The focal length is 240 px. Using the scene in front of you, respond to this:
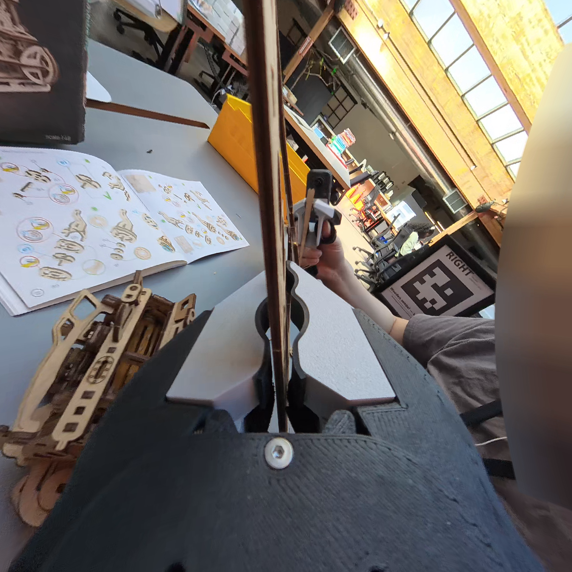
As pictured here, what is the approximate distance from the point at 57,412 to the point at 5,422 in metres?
0.046

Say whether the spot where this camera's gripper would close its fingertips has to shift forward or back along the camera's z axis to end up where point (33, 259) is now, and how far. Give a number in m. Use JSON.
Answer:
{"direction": "forward", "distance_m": 0.023}

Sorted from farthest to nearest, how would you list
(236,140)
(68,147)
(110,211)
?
(236,140), (68,147), (110,211)

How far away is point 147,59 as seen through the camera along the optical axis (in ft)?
8.454

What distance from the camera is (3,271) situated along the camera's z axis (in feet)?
0.531

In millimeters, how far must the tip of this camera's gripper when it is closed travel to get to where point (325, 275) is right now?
305

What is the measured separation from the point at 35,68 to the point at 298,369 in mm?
314

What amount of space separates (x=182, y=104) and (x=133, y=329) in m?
0.651

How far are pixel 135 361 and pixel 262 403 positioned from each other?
0.266 ft

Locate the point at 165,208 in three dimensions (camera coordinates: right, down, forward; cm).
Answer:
(-15.3, -9.8, 30.6)

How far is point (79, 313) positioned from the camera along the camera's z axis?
0.182 meters

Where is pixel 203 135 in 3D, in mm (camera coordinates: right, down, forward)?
(-189, -342, 547)

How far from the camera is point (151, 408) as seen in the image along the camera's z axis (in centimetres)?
6.3

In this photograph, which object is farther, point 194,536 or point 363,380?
point 363,380

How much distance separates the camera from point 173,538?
4.0 cm

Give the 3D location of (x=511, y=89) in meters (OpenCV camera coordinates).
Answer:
(2.966, -2.579, 3.150)

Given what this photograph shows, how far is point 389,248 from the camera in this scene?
3638 mm

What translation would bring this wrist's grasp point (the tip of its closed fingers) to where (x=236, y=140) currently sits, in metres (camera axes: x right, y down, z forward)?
(-0.109, -0.307, 0.377)

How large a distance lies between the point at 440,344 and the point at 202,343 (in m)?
0.473

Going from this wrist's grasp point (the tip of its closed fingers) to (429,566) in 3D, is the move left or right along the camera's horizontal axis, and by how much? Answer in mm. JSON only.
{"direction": "right", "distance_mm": 23}

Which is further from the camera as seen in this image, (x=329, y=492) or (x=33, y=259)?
(x=33, y=259)

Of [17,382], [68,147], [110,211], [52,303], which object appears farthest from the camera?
[68,147]

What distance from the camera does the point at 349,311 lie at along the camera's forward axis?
3.73 inches

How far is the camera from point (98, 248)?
207 mm

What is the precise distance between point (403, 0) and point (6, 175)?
7982 mm

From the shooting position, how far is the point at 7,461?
0.403 feet

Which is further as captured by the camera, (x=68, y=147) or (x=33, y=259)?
(x=68, y=147)
